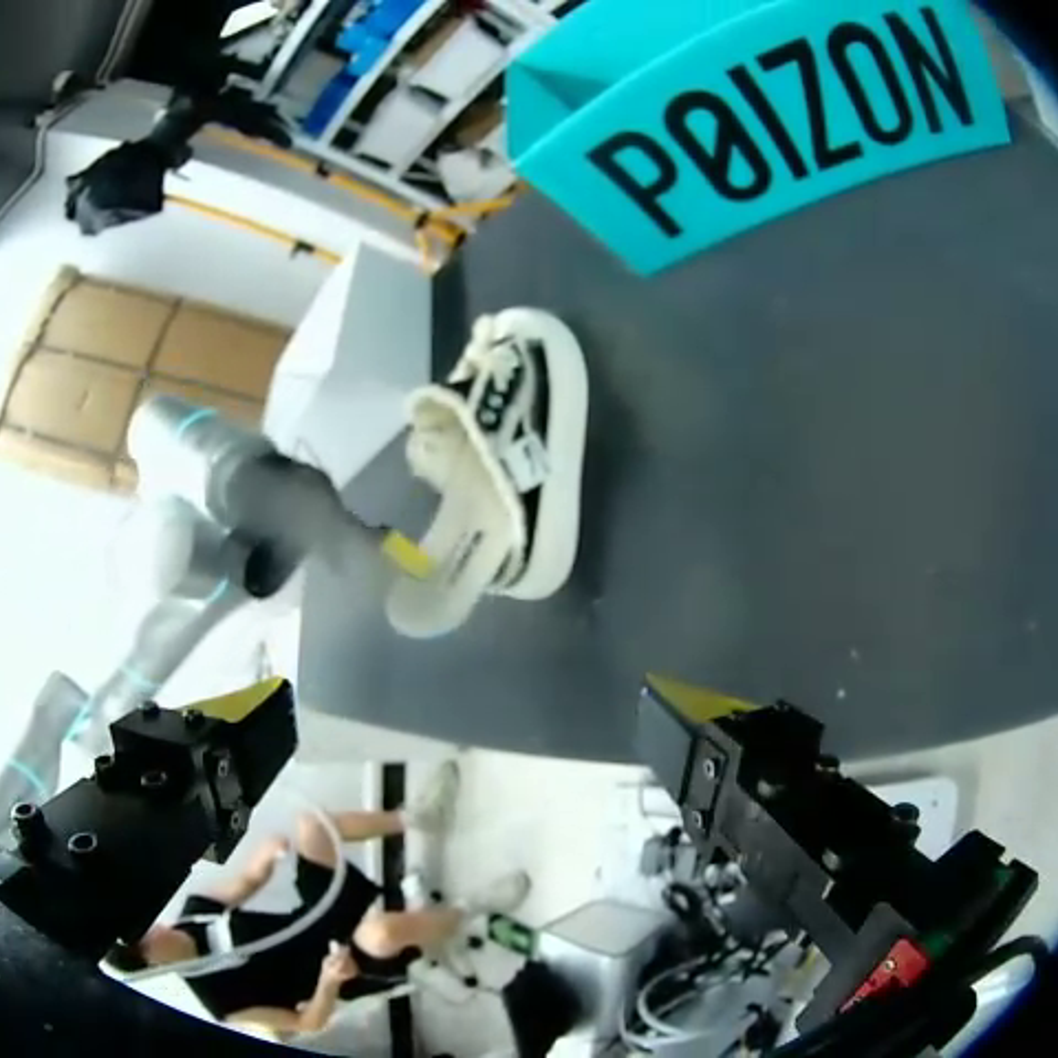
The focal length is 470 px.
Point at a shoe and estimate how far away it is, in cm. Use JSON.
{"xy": [501, 455], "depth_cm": 32.7}
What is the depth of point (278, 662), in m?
1.318
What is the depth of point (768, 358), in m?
0.239
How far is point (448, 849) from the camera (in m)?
1.390
